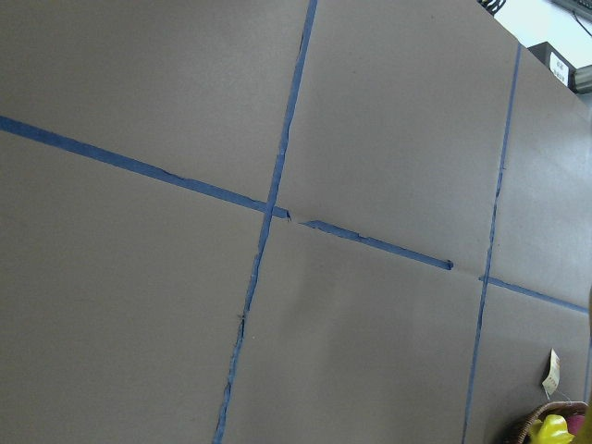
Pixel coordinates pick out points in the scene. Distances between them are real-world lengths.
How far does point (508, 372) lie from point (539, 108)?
17.75 inches

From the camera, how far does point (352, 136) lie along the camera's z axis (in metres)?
0.498

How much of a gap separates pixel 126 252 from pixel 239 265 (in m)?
0.104

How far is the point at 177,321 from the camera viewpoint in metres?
0.376

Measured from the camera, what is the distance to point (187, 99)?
0.384 metres

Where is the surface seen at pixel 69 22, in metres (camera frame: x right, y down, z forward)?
(-0.175, -0.156, 0.331)

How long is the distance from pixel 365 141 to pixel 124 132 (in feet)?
0.899

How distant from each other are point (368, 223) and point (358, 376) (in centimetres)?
17.8

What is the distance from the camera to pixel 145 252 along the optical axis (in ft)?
1.185

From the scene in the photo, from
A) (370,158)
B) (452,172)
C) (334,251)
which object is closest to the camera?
(334,251)

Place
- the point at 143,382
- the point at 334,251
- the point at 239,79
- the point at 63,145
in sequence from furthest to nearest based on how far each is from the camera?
1. the point at 334,251
2. the point at 239,79
3. the point at 143,382
4. the point at 63,145

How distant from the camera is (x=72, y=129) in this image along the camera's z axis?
1.086ft

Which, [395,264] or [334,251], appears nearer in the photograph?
[334,251]

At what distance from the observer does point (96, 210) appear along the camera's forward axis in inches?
13.39

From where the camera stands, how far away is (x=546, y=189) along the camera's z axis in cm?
76.0

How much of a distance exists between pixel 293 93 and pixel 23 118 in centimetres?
24.7

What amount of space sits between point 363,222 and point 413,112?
169 millimetres

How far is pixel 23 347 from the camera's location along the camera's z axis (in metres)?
0.310

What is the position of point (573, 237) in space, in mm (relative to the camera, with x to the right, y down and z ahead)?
(532, 24, 823)

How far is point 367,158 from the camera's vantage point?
511mm

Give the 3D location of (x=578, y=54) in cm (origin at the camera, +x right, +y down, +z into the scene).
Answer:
(69.5, -42.0, 105.3)

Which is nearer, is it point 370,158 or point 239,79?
point 239,79

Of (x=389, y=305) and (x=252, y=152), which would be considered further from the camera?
(x=389, y=305)
